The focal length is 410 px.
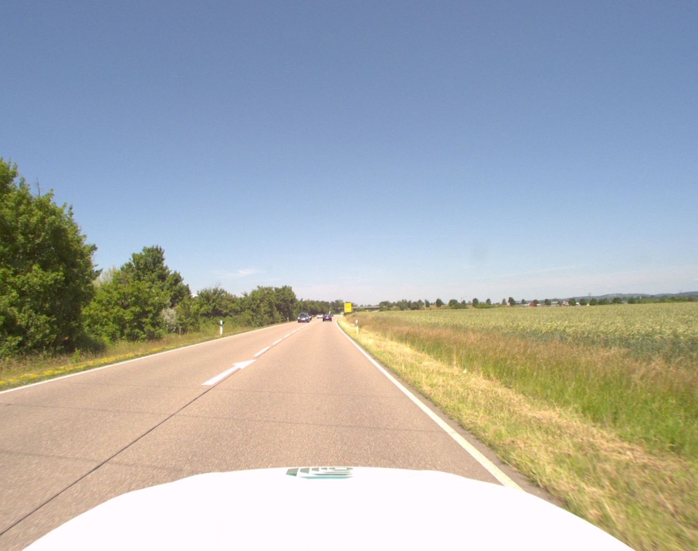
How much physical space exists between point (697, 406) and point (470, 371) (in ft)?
20.1

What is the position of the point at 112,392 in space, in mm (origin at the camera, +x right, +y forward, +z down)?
(-4717, 7616, 2289)

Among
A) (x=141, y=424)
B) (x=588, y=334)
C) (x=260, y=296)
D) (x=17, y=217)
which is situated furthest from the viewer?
(x=260, y=296)

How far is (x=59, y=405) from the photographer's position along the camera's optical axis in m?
6.37

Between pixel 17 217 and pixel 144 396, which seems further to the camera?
pixel 17 217

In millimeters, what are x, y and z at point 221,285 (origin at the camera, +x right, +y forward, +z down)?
(-14453, 44921, 1131)

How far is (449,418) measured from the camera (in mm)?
5954

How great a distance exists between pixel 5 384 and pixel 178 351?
8564 millimetres

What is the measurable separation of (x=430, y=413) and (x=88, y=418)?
5085mm

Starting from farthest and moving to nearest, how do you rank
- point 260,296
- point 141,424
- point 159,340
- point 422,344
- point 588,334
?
1. point 260,296
2. point 159,340
3. point 422,344
4. point 588,334
5. point 141,424

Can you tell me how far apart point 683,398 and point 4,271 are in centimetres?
1744

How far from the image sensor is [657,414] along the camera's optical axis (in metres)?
5.58

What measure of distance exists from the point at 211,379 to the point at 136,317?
16.7 metres

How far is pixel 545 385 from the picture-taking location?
7.89 metres

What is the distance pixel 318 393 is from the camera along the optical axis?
7.70 m

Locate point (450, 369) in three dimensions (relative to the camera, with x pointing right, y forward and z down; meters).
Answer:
(2.68, 11.19, 2.53)

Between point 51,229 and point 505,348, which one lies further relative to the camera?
point 51,229

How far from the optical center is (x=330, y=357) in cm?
1388

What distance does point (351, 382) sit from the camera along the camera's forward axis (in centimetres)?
875

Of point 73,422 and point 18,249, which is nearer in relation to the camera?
point 73,422

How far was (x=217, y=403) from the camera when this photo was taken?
6.71 m

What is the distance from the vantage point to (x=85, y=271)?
16.0 m

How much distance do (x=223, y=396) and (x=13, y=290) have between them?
420 inches
